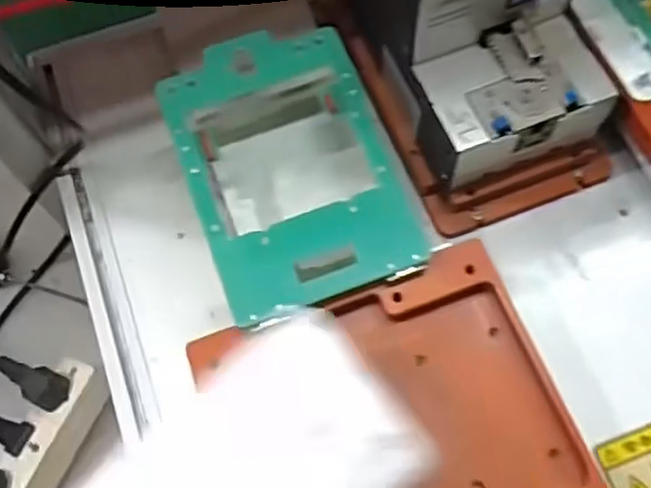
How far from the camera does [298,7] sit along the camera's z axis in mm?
592

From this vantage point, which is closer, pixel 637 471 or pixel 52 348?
pixel 637 471

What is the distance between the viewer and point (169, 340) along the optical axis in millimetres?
497

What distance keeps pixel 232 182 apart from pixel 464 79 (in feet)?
0.595

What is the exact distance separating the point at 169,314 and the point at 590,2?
1.273 ft

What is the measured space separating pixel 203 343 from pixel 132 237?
5.43 inches

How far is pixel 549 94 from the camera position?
0.469 metres

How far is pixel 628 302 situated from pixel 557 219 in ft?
0.257

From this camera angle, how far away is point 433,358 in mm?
436

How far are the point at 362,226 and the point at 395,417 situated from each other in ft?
0.544

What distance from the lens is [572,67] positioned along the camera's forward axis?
0.477 meters

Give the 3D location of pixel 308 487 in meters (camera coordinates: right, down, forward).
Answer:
(-0.007, 0.105, 0.301)

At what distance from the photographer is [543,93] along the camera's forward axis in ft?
1.540

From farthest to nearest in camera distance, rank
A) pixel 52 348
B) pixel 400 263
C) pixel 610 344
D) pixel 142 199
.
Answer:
pixel 52 348 → pixel 142 199 → pixel 610 344 → pixel 400 263

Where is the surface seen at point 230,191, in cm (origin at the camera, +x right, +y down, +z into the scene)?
(-7.0, -3.8, 51.1)

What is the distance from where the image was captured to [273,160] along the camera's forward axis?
52.3cm

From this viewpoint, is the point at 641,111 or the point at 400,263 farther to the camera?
the point at 641,111

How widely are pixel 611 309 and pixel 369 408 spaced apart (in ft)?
0.860

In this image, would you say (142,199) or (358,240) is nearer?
(358,240)

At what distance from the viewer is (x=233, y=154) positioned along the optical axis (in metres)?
0.519

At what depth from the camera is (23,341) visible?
0.634 metres

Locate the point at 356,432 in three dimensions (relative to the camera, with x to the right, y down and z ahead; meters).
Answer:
(0.014, 0.083, 0.305)

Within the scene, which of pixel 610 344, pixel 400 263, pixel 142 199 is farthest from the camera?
pixel 142 199
